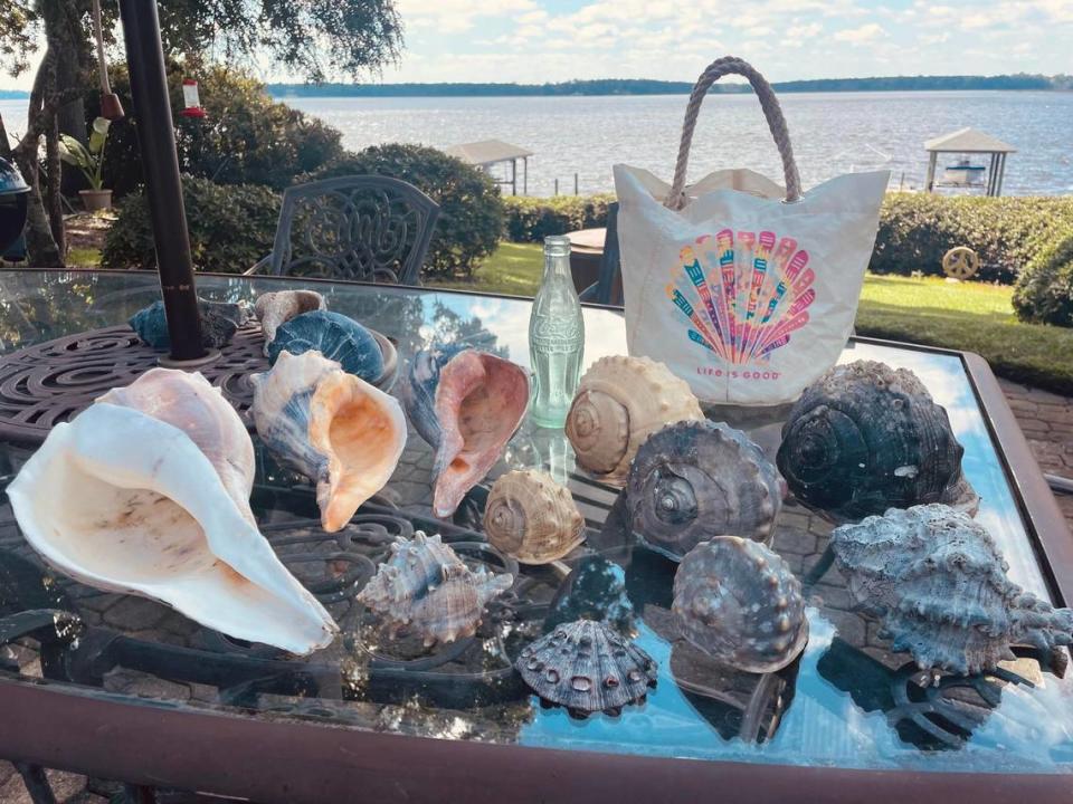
Query: From the camera, how far is the spot at pixel <856, 187>? I need it in m.
Result: 1.108 m
Query: Range to the blue-gray shell at pixel <331, 342>? I need it in m.
Result: 1.072 m
Query: Looking at this photo, would you say the spotted conch shell at pixel <164, 511> is nearer to the camera than the embossed bottle glass?
Result: yes
Query: Say the depth of the canvas tote bag. I need it in m.
Result: 1.147 m
Query: What's the depth to the dark textured shell at pixel <871, 443>? I need it in m.
Result: 0.897 m
Query: So how far away from us is the small spiral shell at pixel <624, 411> in this picture? I need it in m.
Result: 0.977 m
